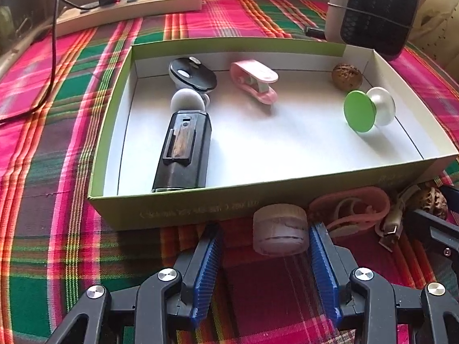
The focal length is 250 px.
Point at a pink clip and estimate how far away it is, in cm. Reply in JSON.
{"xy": [249, 75], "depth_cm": 18.5}
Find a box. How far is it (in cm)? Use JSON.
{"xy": [294, 150], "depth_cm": 16.8}
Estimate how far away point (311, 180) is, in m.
0.114
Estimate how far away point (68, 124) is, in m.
0.153
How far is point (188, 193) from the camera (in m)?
0.098
